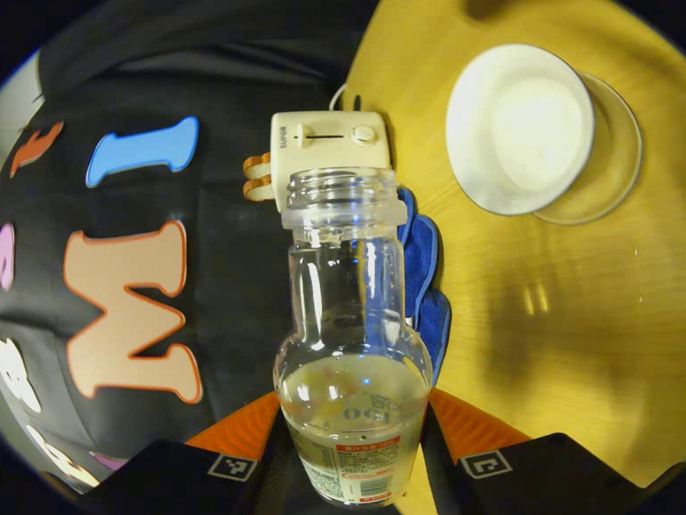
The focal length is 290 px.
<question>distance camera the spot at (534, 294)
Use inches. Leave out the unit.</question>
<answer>5.9</answer>
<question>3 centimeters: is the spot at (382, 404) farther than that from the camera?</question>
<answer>yes</answer>
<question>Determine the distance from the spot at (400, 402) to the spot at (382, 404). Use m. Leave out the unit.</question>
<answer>0.007</answer>
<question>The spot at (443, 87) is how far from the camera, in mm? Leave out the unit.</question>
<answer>230</answer>
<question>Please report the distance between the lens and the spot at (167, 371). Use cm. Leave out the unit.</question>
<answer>41.7</answer>
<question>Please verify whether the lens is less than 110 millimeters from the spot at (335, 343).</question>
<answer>yes</answer>
